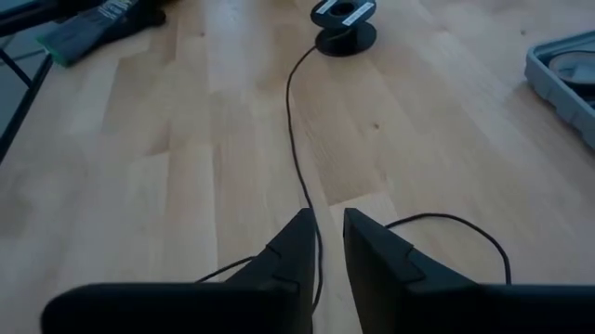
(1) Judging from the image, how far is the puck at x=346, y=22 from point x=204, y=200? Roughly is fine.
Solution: 8 in.
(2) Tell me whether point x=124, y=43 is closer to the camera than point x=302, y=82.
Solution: No.
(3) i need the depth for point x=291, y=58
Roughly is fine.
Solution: 13 in.
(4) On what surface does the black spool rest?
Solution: The black spool rests on a light wooden tabletop.
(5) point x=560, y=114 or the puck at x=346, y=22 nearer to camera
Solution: Point x=560, y=114.
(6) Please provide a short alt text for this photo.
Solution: A robot gripper is positioned above a thin black cable that runs from a black spool across a light wooden table.
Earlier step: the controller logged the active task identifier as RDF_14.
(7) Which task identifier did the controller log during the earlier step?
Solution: RDF_14
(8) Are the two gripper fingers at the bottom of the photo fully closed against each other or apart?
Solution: Apart, with a gap between them
